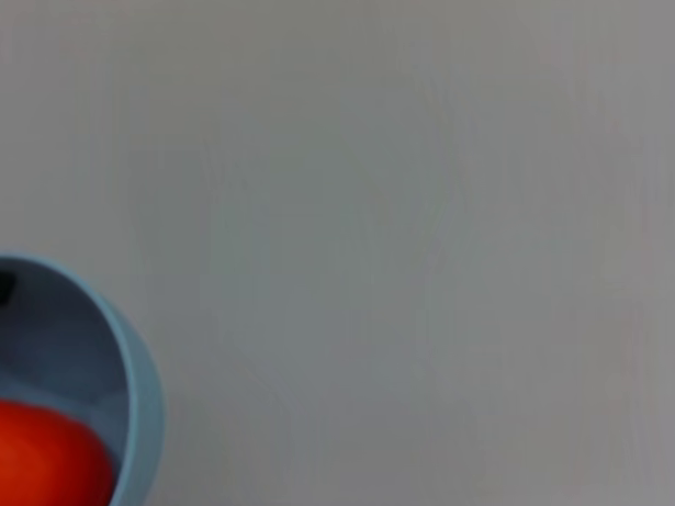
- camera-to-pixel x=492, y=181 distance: 13 inches
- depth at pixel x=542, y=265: 13 inches
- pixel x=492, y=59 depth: 12 inches
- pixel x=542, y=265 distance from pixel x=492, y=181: 2 inches
